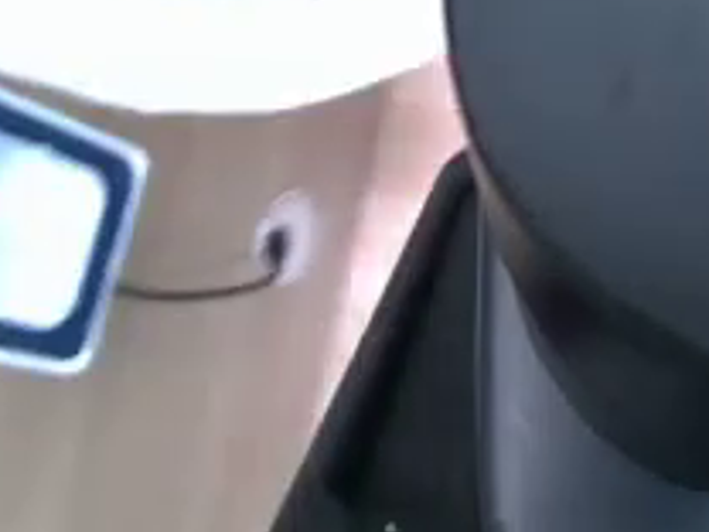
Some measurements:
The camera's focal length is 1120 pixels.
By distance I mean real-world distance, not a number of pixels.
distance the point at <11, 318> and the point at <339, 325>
32.6 centimeters
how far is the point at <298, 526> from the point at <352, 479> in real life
0.6 centimeters
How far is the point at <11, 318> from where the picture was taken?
46.3 centimeters
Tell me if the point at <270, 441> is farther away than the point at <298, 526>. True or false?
true
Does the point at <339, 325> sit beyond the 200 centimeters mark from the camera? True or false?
false
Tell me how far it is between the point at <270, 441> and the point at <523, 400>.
67.3 centimeters
